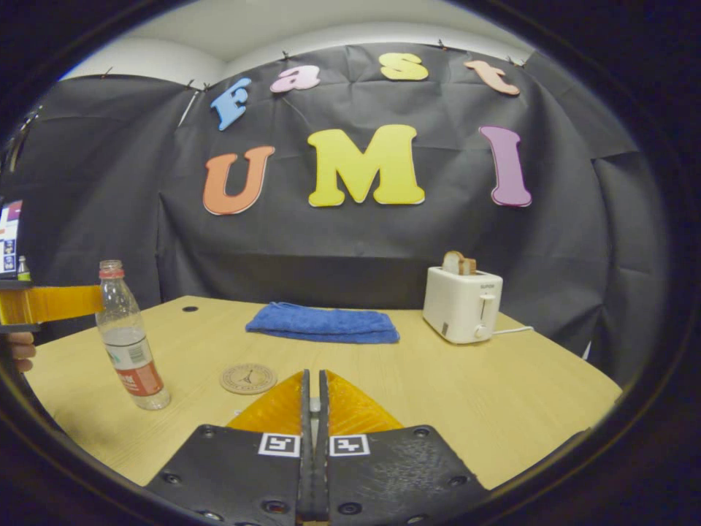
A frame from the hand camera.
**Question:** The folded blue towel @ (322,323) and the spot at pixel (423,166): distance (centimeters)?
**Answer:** 56.4 centimetres

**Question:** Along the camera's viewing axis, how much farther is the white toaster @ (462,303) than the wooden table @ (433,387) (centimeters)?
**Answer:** 12.8 centimetres

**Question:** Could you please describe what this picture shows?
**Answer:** A gripper reaches over a light wooden table with a bottle, a round coaster, a blue cloth and a toaster, in front of a black curtain with colorful letters.

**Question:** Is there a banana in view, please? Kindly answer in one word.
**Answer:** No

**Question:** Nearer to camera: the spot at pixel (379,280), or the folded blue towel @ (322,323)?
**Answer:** The folded blue towel @ (322,323)

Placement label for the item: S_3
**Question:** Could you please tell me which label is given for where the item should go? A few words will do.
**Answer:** Label S_3

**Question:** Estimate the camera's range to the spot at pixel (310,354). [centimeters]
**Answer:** 41.4 centimetres

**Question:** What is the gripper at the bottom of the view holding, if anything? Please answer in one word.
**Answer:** Nothing

